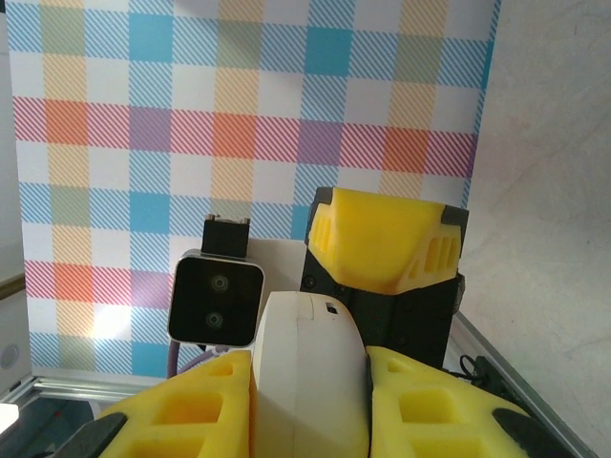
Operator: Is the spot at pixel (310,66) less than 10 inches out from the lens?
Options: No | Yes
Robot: No
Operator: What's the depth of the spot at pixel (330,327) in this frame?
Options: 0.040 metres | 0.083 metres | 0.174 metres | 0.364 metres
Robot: 0.083 metres
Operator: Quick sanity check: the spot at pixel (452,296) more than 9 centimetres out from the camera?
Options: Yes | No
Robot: Yes
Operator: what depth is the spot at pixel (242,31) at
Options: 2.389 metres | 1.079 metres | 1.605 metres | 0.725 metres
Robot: 0.725 metres
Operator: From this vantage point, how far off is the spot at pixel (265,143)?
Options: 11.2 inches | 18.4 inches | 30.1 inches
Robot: 30.1 inches
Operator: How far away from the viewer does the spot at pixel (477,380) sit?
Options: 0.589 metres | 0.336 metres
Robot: 0.589 metres
